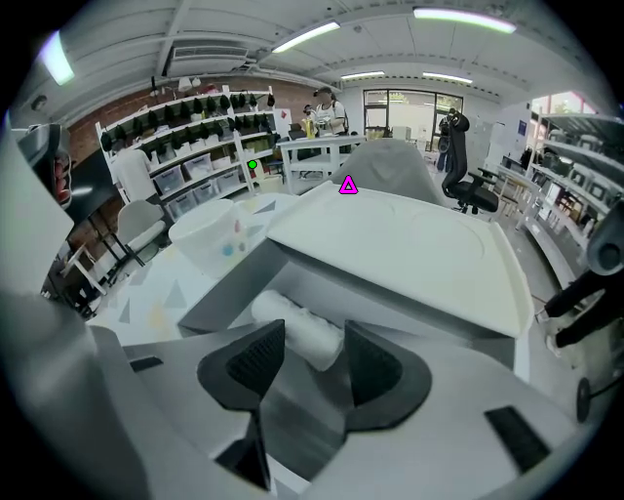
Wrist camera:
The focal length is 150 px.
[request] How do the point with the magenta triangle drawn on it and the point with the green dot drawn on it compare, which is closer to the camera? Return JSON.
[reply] {"value": "point with the magenta triangle drawn on it"}
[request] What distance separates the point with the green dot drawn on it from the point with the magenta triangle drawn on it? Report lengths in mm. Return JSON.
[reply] {"value_mm": 2924}
